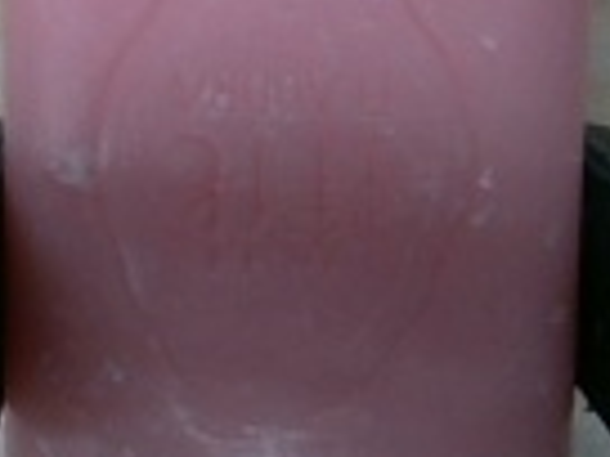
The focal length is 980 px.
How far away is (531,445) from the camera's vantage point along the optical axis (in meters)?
0.08

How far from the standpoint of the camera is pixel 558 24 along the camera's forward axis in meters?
0.07

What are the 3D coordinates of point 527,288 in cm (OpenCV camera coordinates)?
(1.6, 0.4, 7.4)

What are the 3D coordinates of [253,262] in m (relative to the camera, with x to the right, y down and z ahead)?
(-0.004, 0.002, 0.073)

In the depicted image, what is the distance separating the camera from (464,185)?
0.07 meters

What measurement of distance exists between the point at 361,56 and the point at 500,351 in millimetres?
24

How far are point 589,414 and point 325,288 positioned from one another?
0.176 feet

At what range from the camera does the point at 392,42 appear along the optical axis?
0.07m

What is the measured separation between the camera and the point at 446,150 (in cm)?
7.1

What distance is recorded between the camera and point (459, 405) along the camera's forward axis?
2.98 inches

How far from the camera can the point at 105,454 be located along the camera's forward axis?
7.7 cm

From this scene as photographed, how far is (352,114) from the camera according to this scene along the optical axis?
7.0 centimetres

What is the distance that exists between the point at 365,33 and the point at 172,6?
1.4 centimetres

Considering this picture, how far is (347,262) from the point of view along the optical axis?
0.07 meters

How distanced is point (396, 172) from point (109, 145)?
0.070 ft

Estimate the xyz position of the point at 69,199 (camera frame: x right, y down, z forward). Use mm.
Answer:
(-18, -2, 74)

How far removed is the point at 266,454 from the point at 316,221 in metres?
0.02

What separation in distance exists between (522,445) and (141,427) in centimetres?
2.9
